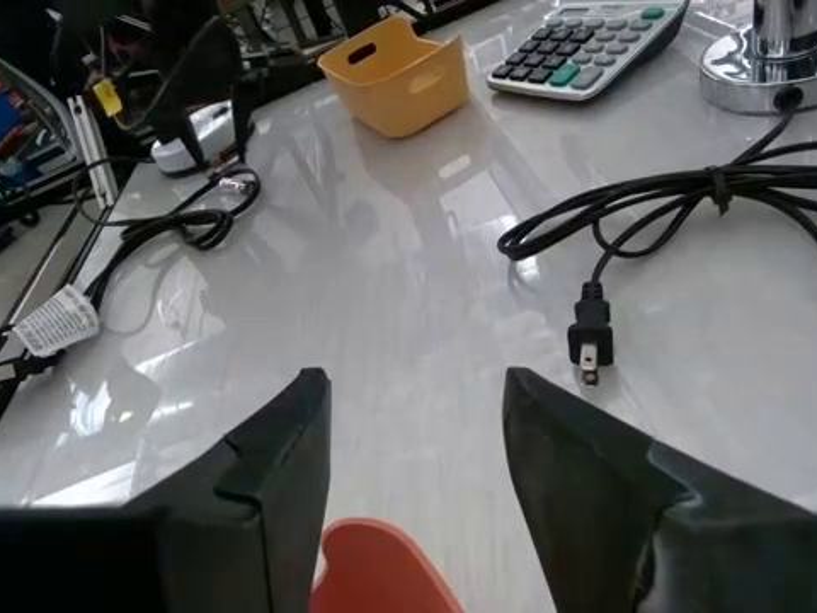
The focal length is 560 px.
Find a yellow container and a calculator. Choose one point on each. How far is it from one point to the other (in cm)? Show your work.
Yellow container: pixel (412, 79), depth: about 46.3 cm
Calculator: pixel (598, 36), depth: about 45.1 cm
Gap in the image plane: about 15.3 cm
Depth gap = 46.3 - 45.1 = 1.2 cm
Distance = sqrt(gap in the image plane^2 + depth gap^2) = sqrt(15.3^2 + 1.2^2) = 15.3 cm
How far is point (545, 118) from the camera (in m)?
0.434
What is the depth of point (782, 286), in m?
0.251
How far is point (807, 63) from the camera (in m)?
0.328
